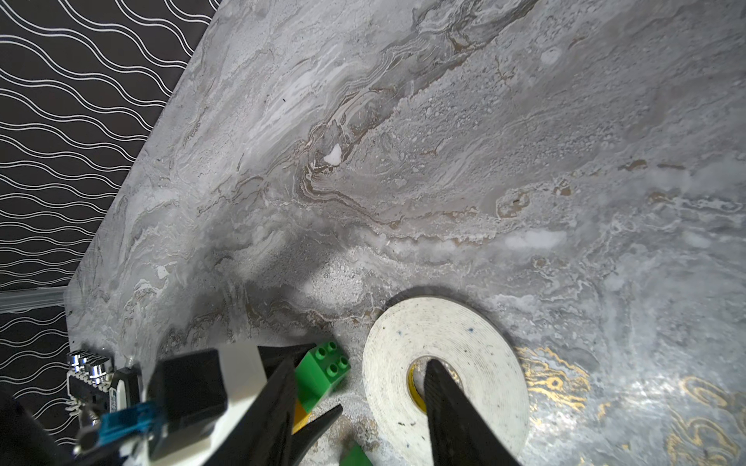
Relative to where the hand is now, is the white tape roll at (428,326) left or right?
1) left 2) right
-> 2) right
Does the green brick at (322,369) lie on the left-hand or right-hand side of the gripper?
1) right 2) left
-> 2) left
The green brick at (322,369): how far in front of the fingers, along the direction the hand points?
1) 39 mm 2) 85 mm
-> 2) 85 mm
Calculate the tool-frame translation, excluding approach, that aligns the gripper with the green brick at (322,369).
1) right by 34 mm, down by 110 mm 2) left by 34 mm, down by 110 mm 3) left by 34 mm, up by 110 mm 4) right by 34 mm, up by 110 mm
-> 2) left by 34 mm, down by 110 mm
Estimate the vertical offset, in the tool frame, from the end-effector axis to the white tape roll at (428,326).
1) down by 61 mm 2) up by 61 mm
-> 1) down by 61 mm
